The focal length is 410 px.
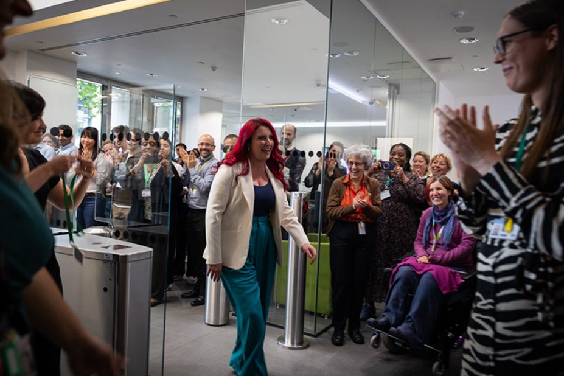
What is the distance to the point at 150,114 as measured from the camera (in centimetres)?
276

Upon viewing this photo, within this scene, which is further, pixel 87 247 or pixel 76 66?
pixel 76 66

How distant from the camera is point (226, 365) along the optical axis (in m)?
2.82

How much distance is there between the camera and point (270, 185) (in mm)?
2630

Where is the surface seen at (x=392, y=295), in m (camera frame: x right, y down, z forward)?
(0.80, 0.77, 2.95)

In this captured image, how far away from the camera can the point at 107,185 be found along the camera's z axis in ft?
9.73

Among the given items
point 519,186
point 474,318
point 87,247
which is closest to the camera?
point 519,186

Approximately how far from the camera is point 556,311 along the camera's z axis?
3.01 feet

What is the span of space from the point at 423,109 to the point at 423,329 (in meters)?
5.39

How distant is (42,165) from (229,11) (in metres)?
3.98

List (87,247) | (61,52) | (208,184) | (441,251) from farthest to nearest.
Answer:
(61,52) > (208,184) > (441,251) > (87,247)

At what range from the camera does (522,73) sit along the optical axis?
1018 millimetres

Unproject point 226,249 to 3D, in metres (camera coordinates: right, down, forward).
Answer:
(-0.33, 0.36, 2.41)

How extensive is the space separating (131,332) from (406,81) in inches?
217

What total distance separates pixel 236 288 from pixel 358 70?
9.99 feet

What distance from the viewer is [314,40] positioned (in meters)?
3.62

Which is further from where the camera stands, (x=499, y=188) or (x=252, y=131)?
(x=252, y=131)

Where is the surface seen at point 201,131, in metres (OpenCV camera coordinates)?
(-2.37, -1.65, 11.95)

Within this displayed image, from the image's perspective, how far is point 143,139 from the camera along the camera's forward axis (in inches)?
110

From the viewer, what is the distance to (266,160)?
8.98 ft

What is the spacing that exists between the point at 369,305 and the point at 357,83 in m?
2.38

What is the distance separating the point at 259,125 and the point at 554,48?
1.83 m

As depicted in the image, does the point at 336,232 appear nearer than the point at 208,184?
Yes
